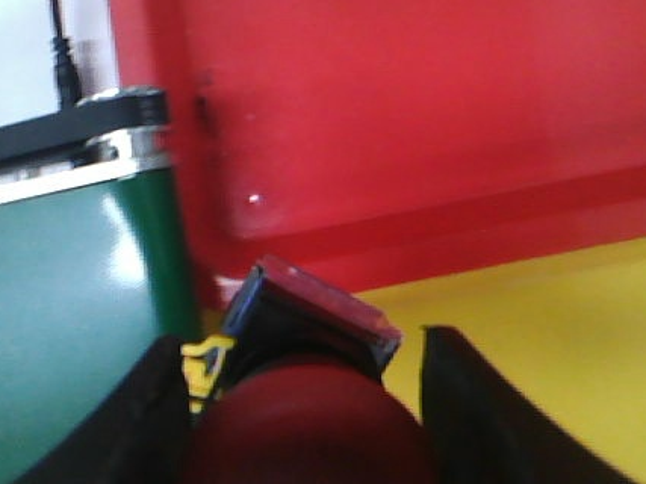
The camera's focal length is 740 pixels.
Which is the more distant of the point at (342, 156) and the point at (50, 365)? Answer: the point at (342, 156)
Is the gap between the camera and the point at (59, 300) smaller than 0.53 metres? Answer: yes
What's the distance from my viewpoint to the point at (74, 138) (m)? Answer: 0.222 metres
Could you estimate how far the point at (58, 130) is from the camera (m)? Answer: 0.223 metres
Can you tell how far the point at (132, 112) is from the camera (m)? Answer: 0.219 metres
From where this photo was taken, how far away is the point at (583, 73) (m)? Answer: 0.294 metres
